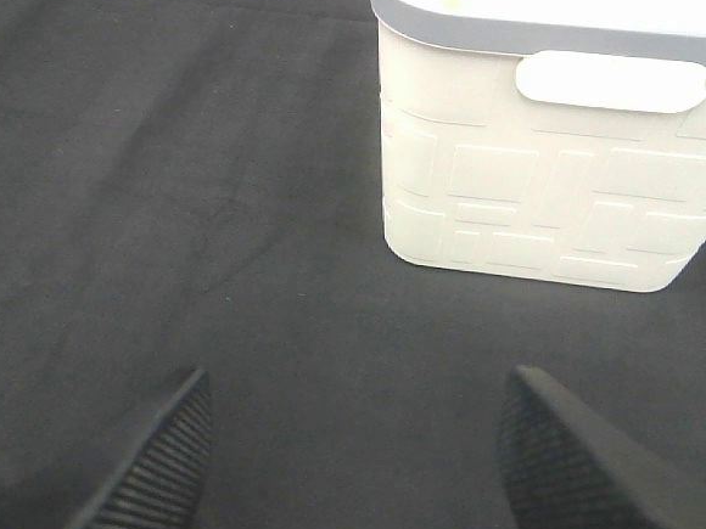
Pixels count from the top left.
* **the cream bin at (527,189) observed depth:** 37.2 centimeters
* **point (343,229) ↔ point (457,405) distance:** 16.7 centimeters
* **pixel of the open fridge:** No open fridge in this image
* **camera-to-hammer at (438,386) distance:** Not in frame
